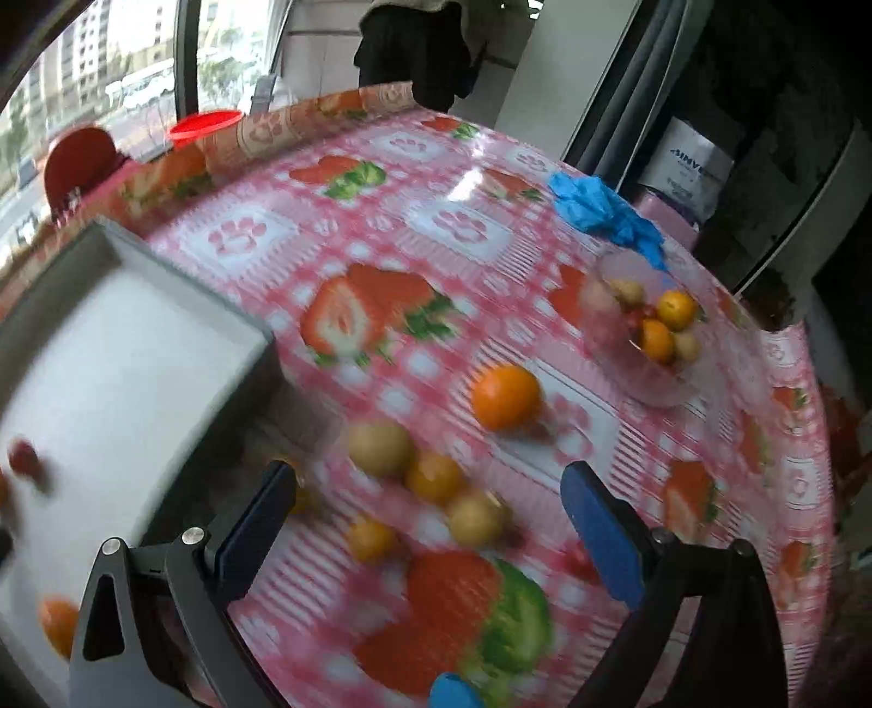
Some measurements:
(1) Relative to the crumpled blue glove, does the lone orange seen at column 507, row 396 belong to the foreground or the background of the shot?
a. the foreground
b. the background
Solution: a. the foreground
(2) For a time-of-flight sensor at the lens, would the lone orange seen at column 507, row 396 or the crumpled blue glove return its echo earlier? Choose the crumpled blue glove or the lone orange seen at column 507, row 396.
a. the crumpled blue glove
b. the lone orange
Solution: b. the lone orange
(3) If you kept only the pixel columns with index below width / 2, would the crumpled blue glove still be visible?
a. no
b. yes
Solution: a. no
(4) In a 1x2 grid whose cells are indexed by decreasing x, which cell contains the tray seen at column 180, row 284, column 1 or column 0?
a. column 0
b. column 1
Solution: b. column 1
(5) Suppose the image is cut down the middle and the two halves trade places. Would the crumpled blue glove then sit in the left-hand half?
a. no
b. yes
Solution: b. yes
